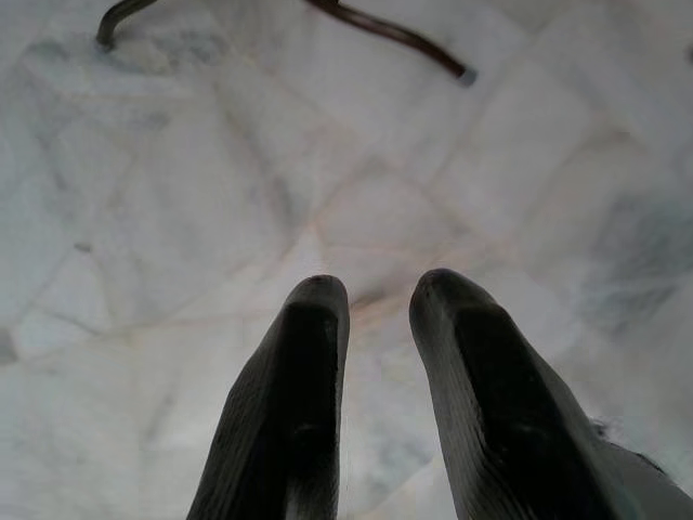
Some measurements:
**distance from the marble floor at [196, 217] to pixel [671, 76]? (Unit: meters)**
Around 0.879 m

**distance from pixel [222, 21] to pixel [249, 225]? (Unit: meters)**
Around 0.388 m

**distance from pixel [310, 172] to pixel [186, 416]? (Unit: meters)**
Around 0.461 m

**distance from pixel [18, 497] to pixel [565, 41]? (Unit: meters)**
Around 1.275 m

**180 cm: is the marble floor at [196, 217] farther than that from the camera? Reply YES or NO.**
NO

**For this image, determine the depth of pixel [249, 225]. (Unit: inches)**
Around 29.5 in

